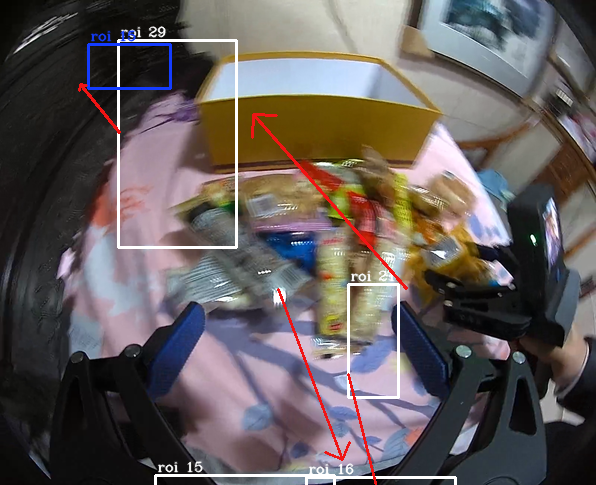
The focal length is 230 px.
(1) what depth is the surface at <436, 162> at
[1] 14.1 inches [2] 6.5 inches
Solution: 1
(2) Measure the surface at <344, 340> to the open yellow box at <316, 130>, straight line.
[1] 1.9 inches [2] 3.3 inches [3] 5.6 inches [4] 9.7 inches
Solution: 4
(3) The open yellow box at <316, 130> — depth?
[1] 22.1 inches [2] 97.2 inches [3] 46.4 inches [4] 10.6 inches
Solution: 4
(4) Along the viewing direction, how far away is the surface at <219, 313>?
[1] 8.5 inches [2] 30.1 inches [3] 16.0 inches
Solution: 1
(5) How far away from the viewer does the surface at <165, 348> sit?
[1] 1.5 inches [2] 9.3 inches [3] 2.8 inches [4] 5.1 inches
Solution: 3
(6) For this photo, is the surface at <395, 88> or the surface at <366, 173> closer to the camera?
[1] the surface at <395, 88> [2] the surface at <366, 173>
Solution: 2
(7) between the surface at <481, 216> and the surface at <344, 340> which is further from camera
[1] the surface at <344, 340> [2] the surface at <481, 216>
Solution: 2
